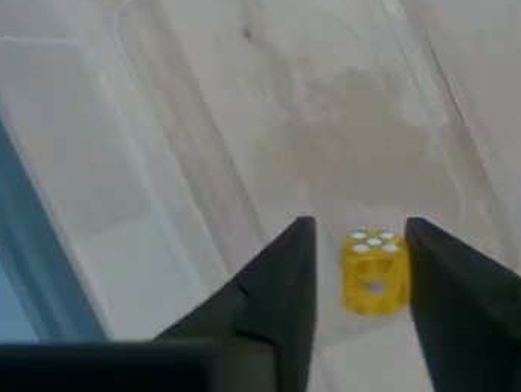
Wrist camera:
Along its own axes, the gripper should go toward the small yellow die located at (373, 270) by 1 mm to the right and 6 mm down.
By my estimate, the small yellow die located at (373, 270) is 108 mm from the camera.
